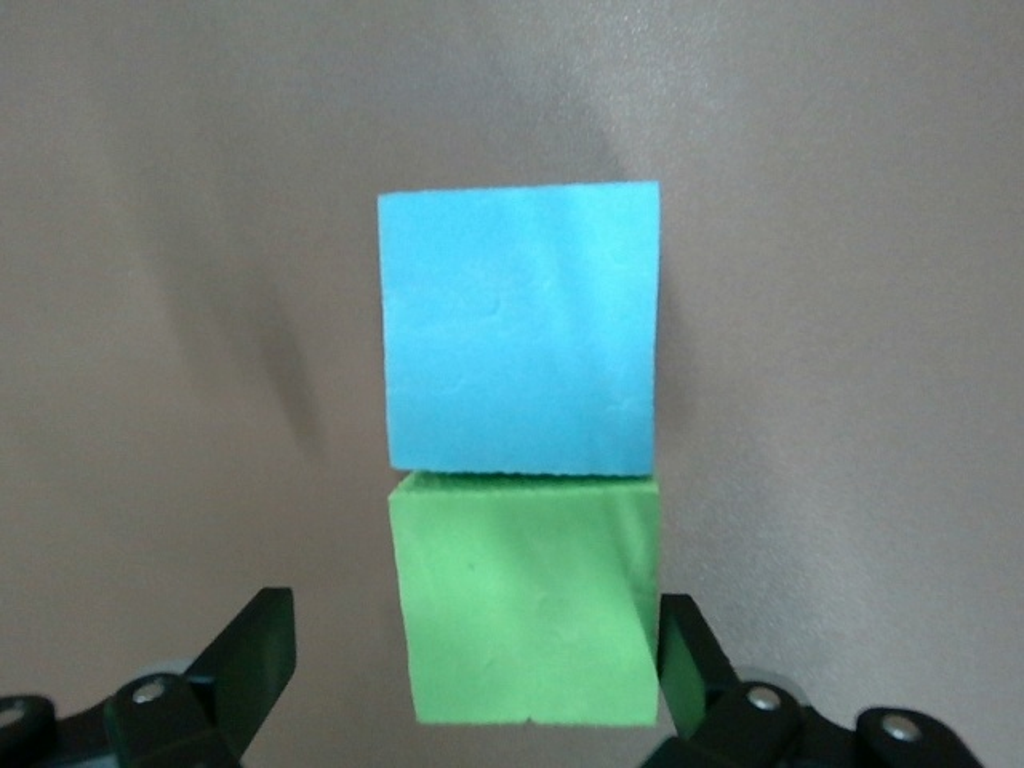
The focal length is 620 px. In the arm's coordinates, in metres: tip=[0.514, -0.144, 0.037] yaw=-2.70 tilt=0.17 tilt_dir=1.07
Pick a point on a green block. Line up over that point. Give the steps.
Green block: pixel (528, 575)
Spot straight below the gripper: (478, 625)
Offset right in the picture ~ 0.016 m
Offset up in the picture ~ 0.023 m
Picture right, in the arm's axes = (cos(yaw), sin(yaw)) = (cos(-2.70), sin(-2.70)) = (-0.904, -0.427)
Picture up, in the arm's axes = (-sin(yaw), cos(yaw)) = (0.427, -0.904)
Move = offset right * picture right + offset up * picture up = 0.016 * (-0.904, -0.427) + 0.023 * (0.427, -0.904) = (-0.005, -0.028) m
Goal = tip + move = (0.514, -0.144) + (-0.005, -0.028) = (0.509, -0.172) m
Length of the move = sqrt((-0.005)**2 + (-0.028)**2) = 0.028 m
Lined up before the move (within 0.02 m)? 0.028 >= 0.02, so no
